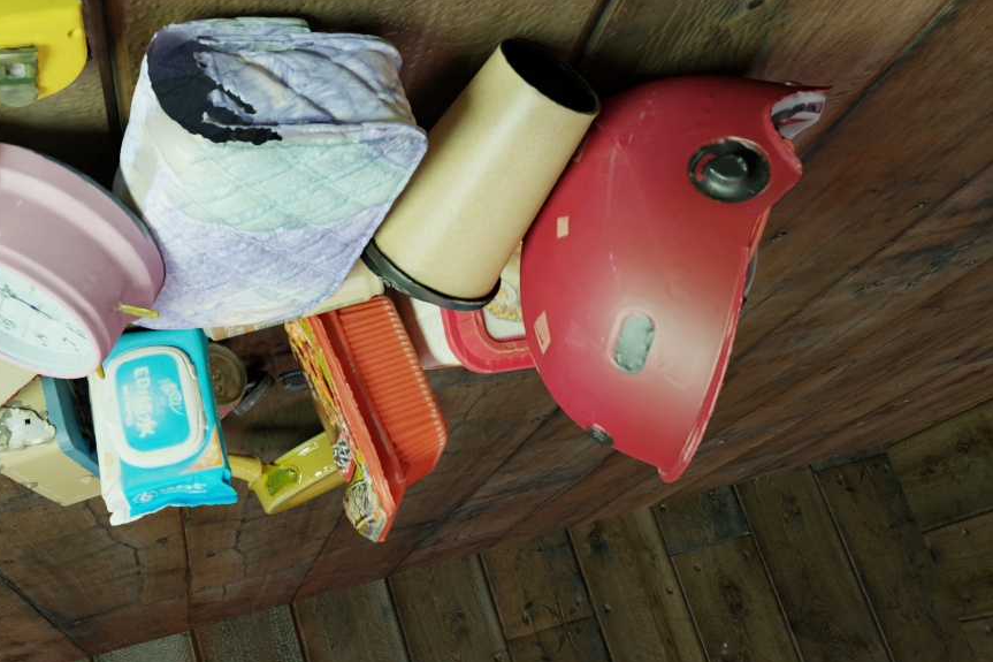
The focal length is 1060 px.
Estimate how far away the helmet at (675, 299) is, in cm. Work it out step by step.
Edges: (739, 78), (603, 443)
True size parallel to the image plane ≈ 22.7 cm
Size in pixels = √((739 − 603)² + (443 − 78)²) = 390 px
Distance = focal length × true size / size in pixels = 1060 × 22.7 / 390 = 61.7 cm
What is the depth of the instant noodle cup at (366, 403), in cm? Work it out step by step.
Edges: (309, 316), (383, 540)
True size parallel to the image plane ≈ 17.1 cm
Size in pixels = √((383 − 309)² + (540 − 316)²) = 236 px
Distance = focal length × true size / size in pixels = 1060 × 17.1 / 236 = 76.8 cm
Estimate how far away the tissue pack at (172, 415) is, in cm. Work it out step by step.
Edges: (137, 331), (169, 507)
True size parallel to the image plane ≈ 12.6 cm
Size in pixels = √((169 − 137)² + (507 − 331)²) = 179 px
Distance = focal length × true size / size in pixels = 1060 × 12.6 / 179 = 74.6 cm
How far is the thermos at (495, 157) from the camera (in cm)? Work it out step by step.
Edges: (552, 54), (413, 298)
True size parallel to the image plane ≈ 15.2 cm
Size in pixels = √((552 − 413)² + (298 − 54)²) = 281 px
Distance = focal length × true size / size in pixels = 1060 × 15.2 / 281 = 57.3 cm
